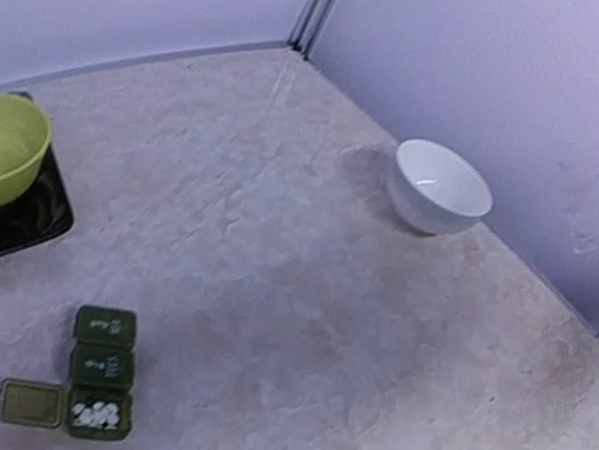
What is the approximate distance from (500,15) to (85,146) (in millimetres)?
526

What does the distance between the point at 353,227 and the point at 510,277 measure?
20.5 centimetres

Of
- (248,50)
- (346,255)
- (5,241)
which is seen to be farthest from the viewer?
(248,50)

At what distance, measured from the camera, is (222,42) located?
0.71m

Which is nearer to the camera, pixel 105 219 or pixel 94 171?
pixel 105 219

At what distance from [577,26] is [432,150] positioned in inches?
9.91

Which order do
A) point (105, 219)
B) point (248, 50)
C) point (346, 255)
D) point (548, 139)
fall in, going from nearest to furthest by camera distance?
point (105, 219), point (346, 255), point (548, 139), point (248, 50)

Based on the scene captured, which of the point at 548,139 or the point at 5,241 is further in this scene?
the point at 548,139

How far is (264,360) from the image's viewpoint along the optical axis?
0.37 meters

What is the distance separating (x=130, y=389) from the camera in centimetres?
31.9

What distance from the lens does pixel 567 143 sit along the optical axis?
598mm

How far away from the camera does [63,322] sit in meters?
0.33

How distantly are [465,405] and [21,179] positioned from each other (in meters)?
0.40

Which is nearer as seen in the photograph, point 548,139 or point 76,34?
point 76,34

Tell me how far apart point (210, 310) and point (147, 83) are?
310 millimetres

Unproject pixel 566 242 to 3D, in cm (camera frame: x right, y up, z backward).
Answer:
(36.2, -1.9, -63.7)

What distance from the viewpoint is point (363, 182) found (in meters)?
0.58

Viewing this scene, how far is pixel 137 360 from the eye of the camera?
0.34 m

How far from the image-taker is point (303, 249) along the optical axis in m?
0.47

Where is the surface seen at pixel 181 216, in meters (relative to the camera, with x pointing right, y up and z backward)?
(-0.103, 0.008, -0.445)

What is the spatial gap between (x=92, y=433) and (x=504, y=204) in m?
0.60

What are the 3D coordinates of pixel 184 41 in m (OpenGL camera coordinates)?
(-0.157, 0.249, -0.658)

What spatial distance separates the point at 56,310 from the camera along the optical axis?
33.8 centimetres
